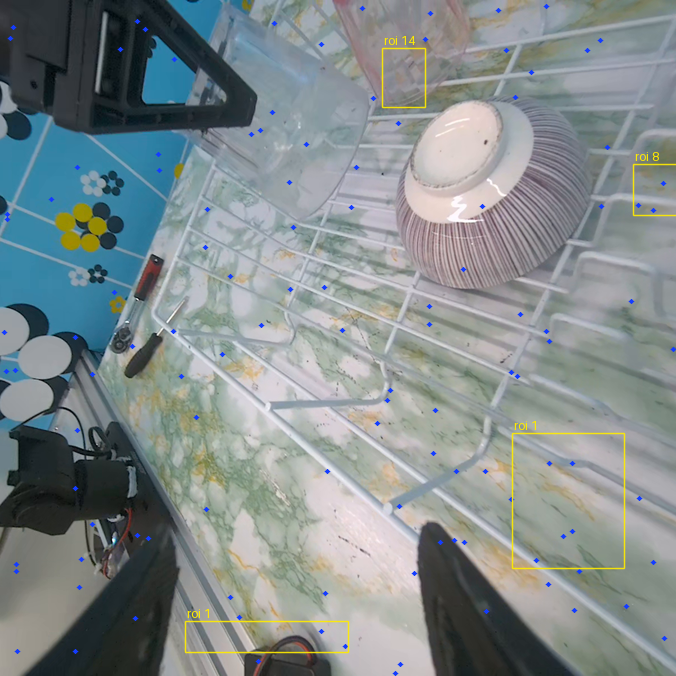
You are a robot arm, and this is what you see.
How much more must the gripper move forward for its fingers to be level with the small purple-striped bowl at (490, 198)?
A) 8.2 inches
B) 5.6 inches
B
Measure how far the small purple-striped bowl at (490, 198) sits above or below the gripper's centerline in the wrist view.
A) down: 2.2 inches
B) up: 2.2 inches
B
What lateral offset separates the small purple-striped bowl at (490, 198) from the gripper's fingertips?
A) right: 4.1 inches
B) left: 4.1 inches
A
